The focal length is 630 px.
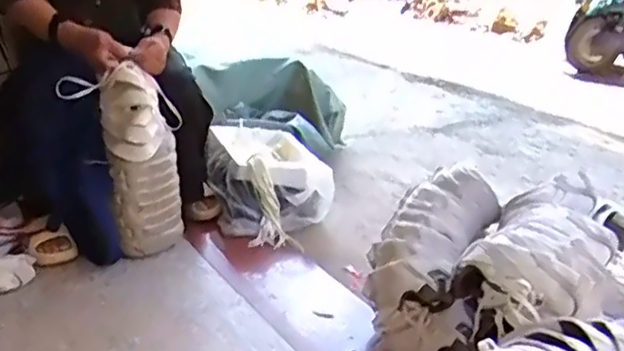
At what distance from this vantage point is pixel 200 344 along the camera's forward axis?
125.8 cm

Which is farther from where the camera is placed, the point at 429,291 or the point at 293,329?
the point at 293,329

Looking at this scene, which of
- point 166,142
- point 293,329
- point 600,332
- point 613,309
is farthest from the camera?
point 613,309

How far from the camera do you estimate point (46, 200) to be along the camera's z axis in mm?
1466

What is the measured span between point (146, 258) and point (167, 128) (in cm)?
32.7

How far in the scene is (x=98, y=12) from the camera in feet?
5.065

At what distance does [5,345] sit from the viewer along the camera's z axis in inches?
48.04

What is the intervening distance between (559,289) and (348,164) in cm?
135.4

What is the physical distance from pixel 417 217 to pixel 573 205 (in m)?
0.306

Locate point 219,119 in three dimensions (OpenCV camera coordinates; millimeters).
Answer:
(-278, -169, 1889)

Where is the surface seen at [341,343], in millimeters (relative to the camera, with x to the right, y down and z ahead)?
(61, 345, 1288)

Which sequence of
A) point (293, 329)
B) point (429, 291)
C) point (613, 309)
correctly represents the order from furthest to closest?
point (613, 309)
point (293, 329)
point (429, 291)

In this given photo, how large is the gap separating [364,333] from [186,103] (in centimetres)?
68.1

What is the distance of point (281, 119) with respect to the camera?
6.769 feet

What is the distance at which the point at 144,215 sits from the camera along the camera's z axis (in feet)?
4.935

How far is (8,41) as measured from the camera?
1.682 metres

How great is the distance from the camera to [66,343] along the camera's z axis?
123.5 cm

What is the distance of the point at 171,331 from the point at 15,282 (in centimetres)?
36.4

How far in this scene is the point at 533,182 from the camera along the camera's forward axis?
2.738 metres

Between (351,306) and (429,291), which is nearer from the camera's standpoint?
(429,291)

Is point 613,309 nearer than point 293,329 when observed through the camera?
No

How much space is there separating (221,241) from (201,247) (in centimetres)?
6.9

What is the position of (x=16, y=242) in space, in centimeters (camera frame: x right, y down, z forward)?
(-70.2, 15.9, 149.1)
